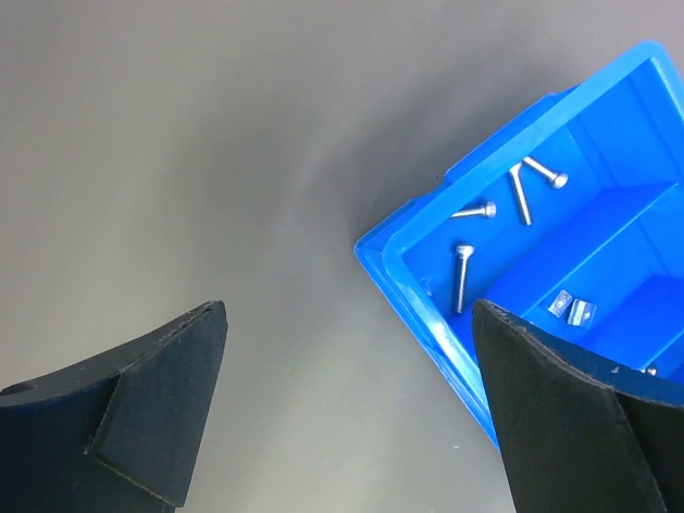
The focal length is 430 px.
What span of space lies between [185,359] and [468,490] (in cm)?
28.7

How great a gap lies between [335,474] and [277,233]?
173 millimetres

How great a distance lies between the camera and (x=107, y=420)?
0.08m

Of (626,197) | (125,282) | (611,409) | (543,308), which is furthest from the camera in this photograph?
(543,308)

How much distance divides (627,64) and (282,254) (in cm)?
22.3

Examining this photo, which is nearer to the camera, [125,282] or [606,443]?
[606,443]

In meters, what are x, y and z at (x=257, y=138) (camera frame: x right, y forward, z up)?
(-0.054, 0.270, 0.075)

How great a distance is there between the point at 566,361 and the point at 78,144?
0.27m

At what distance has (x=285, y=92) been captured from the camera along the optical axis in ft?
0.89

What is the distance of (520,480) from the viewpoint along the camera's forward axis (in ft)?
0.35

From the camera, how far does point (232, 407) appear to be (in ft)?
0.91

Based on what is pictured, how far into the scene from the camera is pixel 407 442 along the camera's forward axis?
30.4cm

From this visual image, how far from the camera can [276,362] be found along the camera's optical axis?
0.28m

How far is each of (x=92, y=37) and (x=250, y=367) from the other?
222mm

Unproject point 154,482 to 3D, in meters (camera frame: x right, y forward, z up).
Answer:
(-0.043, 0.097, -0.052)

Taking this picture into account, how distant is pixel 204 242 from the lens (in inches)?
10.54

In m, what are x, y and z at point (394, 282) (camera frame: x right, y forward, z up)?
(0.026, 0.208, -0.012)

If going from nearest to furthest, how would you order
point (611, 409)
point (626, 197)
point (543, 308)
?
1. point (611, 409)
2. point (626, 197)
3. point (543, 308)

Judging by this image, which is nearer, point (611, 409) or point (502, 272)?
point (611, 409)

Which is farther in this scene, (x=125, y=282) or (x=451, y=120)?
(x=451, y=120)

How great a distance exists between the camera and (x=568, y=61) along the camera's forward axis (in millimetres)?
310

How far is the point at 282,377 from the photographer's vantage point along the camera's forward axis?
28.3cm

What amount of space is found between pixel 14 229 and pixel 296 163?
17.0cm
